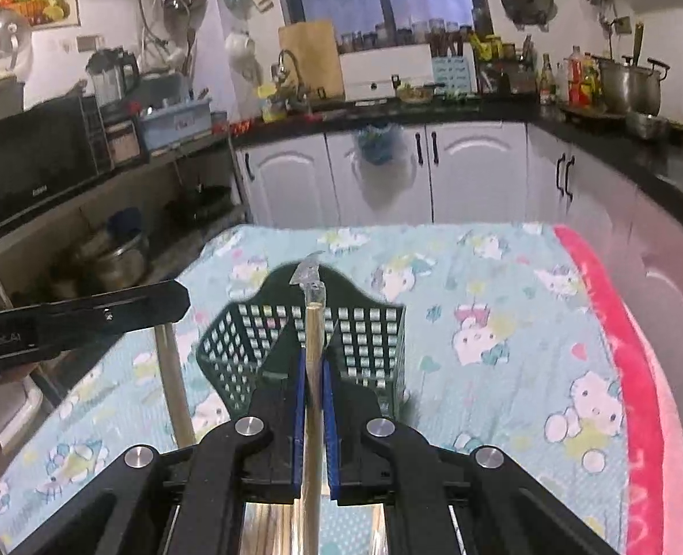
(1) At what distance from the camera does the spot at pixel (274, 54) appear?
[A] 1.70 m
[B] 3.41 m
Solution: [A]
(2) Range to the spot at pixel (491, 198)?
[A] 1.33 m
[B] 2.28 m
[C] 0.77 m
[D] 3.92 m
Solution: [A]
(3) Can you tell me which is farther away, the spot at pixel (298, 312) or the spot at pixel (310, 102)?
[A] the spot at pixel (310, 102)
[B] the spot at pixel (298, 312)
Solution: [A]
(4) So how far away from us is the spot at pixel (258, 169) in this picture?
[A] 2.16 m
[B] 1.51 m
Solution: [B]
